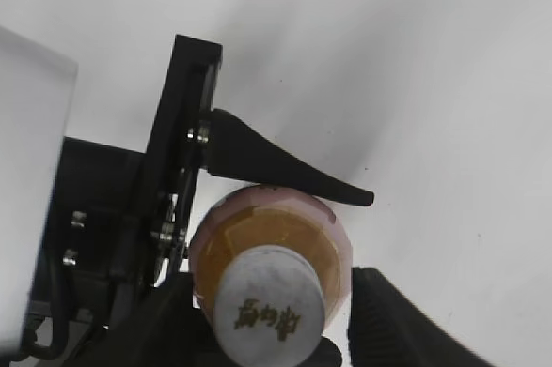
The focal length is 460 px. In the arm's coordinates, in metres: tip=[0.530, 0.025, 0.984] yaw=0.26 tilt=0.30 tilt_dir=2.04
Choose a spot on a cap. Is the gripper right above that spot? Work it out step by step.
Cap: pixel (268, 307)
Going straight down, the gripper lands at: (272, 304)
Error right in the image ≈ -0.001 m
Error up in the image ≈ 0.000 m
Image right, in the arm's axes = (cos(yaw), sin(yaw)) = (cos(0.26), sin(0.26)) = (0.966, 0.257)
Image up, in the arm's axes = (-sin(yaw), cos(yaw)) = (-0.257, 0.966)
Move = error right · image right + error up · image up = -0.001 · (0.966, 0.257) + 0.000 · (-0.257, 0.966) = (-0.001, 0.000) m
Goal = tip + move = (0.530, 0.025) + (-0.001, 0.000) = (0.529, 0.025) m
Distance to move = √((-0.001)² + 0.000²) = 0.001 m
Lined up (within 0.02 m)? 0.001 < 0.02, so yes
